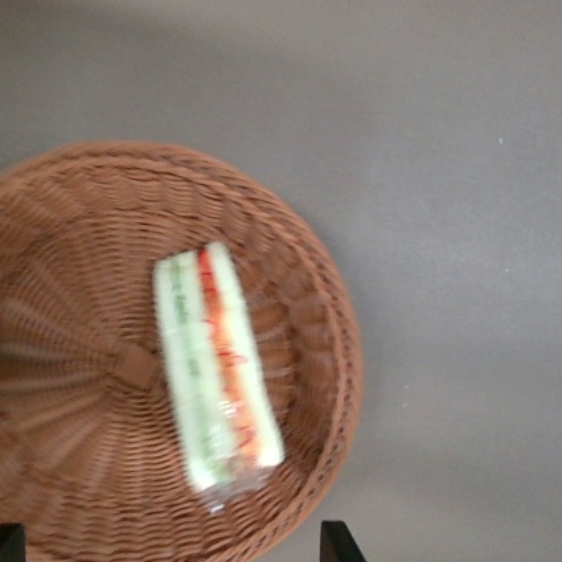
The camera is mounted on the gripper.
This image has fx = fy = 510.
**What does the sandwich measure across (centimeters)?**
Around 5.2 cm

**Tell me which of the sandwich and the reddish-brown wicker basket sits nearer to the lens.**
The sandwich

